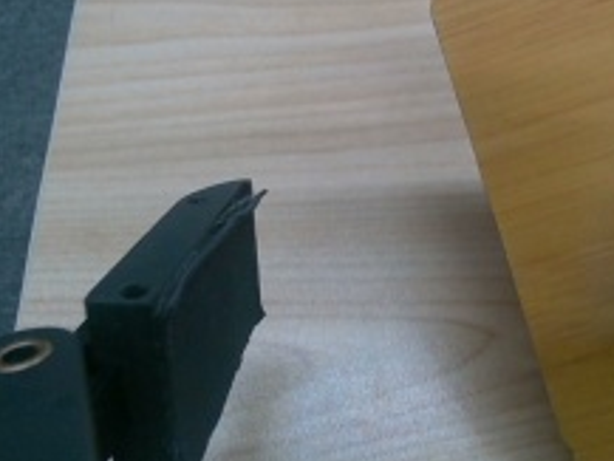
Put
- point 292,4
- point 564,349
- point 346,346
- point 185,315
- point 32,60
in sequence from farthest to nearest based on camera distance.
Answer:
point 32,60 → point 292,4 → point 346,346 → point 564,349 → point 185,315

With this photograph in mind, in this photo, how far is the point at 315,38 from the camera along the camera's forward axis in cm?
18.4

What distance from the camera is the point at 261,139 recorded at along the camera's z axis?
0.537 ft

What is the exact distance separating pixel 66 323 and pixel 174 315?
8.5 centimetres

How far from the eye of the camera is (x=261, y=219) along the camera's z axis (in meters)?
0.152

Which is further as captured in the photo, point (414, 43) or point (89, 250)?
point (414, 43)

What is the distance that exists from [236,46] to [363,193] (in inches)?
2.47

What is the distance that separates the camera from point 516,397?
0.419 ft

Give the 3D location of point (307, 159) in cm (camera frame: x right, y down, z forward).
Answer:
(0.0, -1.8, 16.0)

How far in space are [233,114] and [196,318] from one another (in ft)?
0.352

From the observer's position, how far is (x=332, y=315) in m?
0.139

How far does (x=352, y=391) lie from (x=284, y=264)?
0.109 feet

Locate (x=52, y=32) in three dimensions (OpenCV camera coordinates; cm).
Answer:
(-42.3, -33.5, 107.6)

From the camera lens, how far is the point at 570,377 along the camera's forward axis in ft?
0.312

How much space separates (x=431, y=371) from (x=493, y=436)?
0.059ft

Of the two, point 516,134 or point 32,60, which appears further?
point 32,60

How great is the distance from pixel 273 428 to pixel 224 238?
64 mm

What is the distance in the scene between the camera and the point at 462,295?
0.460ft

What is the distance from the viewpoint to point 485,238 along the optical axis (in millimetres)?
148

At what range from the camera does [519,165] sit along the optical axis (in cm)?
10.2

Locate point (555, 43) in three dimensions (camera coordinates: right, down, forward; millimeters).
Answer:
(46, -35, 107)

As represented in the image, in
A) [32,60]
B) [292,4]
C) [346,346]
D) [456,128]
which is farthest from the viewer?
[32,60]

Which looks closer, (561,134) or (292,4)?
(561,134)
